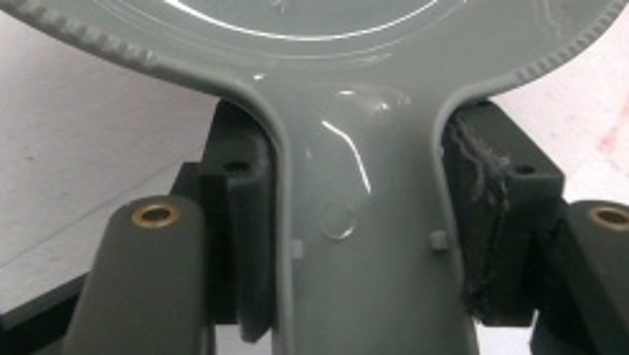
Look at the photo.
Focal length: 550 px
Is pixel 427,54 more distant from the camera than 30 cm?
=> no
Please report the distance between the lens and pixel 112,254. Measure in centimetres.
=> approx. 7 cm
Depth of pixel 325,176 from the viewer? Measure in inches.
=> approx. 4 in
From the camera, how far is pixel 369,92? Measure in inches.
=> approx. 4 in
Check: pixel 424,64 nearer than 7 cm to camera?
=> no
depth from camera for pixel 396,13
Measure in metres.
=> approx. 0.13 m
